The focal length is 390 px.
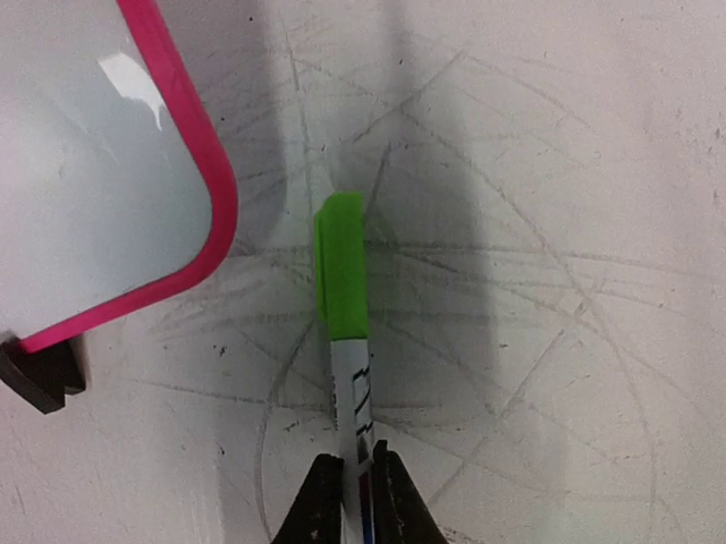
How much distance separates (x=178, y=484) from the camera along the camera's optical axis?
0.110 m

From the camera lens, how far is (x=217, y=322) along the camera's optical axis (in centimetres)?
11.9

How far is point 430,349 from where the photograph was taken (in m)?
0.111

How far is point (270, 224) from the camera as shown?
12.3 cm

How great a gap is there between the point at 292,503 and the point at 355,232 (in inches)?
2.64

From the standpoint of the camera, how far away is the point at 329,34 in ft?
0.444

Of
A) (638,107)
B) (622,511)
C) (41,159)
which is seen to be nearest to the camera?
(41,159)

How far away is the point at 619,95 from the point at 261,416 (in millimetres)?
176

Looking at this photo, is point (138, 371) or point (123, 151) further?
point (138, 371)

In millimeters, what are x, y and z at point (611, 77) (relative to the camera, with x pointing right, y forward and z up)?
(104, 121, 79)

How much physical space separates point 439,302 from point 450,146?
0.168 ft

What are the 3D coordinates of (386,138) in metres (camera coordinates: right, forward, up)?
(0.010, 0.124, 0.045)

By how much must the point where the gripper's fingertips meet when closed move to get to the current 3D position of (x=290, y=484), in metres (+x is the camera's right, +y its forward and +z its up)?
(-0.022, 0.014, -0.014)

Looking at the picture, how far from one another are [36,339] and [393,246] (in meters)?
0.118

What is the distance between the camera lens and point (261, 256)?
0.397 feet

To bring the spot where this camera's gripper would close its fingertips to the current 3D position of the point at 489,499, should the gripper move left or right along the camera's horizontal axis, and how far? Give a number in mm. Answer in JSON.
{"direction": "right", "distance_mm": 39}

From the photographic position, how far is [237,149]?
0.129 meters

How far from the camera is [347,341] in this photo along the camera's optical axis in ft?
0.321

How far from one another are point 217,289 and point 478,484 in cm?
10.2

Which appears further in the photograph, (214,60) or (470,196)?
(214,60)

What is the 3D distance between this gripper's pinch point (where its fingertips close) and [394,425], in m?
0.018

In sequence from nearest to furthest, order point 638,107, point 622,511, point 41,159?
point 41,159
point 622,511
point 638,107

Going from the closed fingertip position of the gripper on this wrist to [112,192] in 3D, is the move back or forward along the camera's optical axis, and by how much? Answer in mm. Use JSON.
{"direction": "back", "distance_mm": 20}

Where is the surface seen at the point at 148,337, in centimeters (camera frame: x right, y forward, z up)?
(-7.1, 12.1, -2.2)

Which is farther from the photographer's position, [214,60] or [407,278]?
[214,60]

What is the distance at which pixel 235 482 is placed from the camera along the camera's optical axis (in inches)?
4.29
